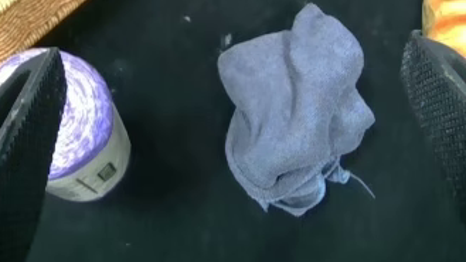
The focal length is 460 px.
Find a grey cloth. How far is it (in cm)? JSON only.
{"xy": [288, 72], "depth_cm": 29.0}
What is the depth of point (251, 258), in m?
0.294
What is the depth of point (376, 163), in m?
0.323
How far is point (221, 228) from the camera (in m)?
0.299
